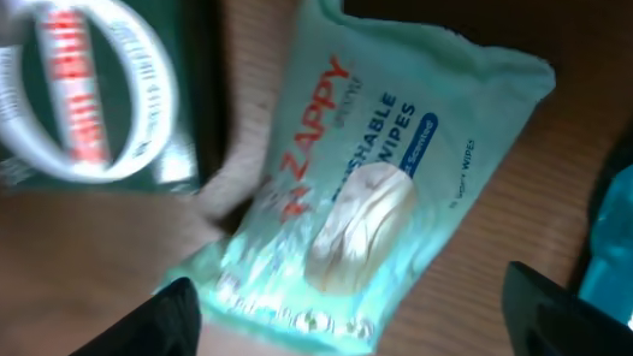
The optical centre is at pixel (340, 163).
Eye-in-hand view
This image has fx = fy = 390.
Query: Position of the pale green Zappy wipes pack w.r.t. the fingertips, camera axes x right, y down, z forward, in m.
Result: [0.008, -0.031, 0.011]
